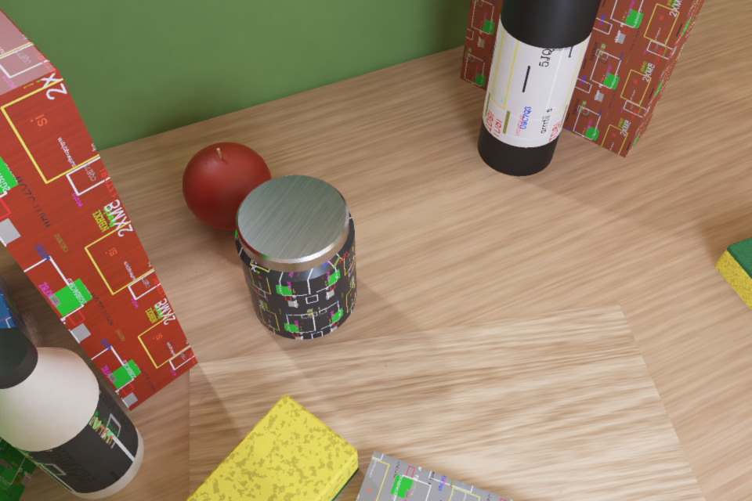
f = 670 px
[request] How far is the bottle near column 65, row 418 from me, looking through this camera in millimeters? Roughly is fine.
[reply] around 382 mm
[request] Could you estimate how far the jar near column 298, row 255 is from the camera in millimeters? Roughly is fine.
[reply] around 458 mm
[request] Which one is deeper in the image, pixel column 707, row 66 or pixel column 309, row 406?
[reply] pixel column 707, row 66
[request] How big is the depth gap between pixel column 623, row 253 and pixel column 327, row 310 in millimeters? Roughly is fine.
[reply] around 84 mm
[request] i need the depth for pixel column 20, row 361
[millimeters] Roughly is fine.
[reply] around 350 mm
